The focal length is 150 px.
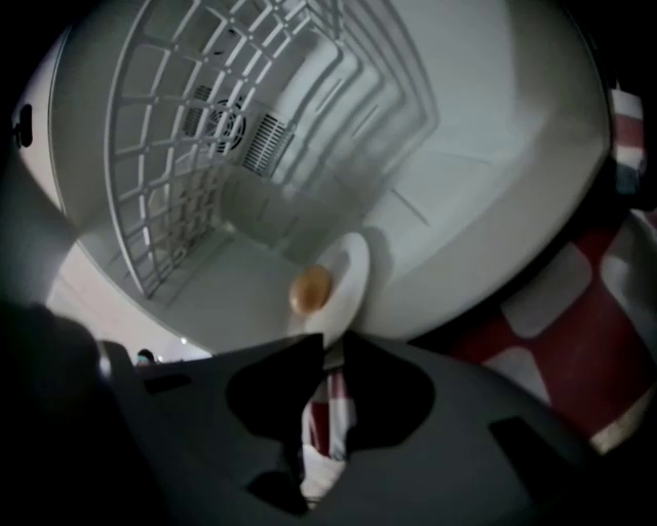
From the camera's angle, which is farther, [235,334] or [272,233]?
[272,233]

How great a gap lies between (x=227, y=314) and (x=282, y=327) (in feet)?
0.276

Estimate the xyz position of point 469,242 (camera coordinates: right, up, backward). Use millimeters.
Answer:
(77, 9, -70)

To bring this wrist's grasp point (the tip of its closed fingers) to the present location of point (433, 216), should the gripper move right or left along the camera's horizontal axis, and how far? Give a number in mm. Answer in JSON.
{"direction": "right", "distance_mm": 82}

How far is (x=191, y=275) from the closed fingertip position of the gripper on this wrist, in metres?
0.211

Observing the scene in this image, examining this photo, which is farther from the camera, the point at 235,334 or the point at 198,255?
the point at 198,255

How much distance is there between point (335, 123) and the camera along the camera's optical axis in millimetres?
170

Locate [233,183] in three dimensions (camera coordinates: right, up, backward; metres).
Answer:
(-0.168, 0.130, -0.223)

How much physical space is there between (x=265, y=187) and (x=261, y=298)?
7.14 inches

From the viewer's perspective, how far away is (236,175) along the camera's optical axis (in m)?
0.215

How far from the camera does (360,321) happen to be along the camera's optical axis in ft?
0.387

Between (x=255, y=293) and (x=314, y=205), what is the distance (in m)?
0.172

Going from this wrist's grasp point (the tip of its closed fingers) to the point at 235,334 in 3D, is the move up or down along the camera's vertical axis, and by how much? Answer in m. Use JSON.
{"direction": "down", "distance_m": 0.047}

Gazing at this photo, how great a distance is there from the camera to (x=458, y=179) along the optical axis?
88 mm

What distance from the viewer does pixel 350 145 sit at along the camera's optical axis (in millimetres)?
187

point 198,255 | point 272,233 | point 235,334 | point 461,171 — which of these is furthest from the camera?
point 272,233

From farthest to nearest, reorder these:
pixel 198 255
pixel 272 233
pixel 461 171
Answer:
1. pixel 272 233
2. pixel 198 255
3. pixel 461 171

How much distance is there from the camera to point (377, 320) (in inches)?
4.19

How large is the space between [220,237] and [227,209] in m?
0.056

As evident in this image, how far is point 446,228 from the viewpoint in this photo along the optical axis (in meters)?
0.086

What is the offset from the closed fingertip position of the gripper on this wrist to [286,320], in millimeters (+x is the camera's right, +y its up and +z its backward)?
(-66, -45, -130)

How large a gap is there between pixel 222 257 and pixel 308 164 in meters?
0.204

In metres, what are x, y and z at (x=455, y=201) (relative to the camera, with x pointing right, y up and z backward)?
(0.084, 0.039, -0.086)

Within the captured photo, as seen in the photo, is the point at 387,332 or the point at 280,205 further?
the point at 280,205

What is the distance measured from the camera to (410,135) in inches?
6.57

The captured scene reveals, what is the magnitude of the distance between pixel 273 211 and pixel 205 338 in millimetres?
218

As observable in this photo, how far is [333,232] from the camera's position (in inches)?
10.60
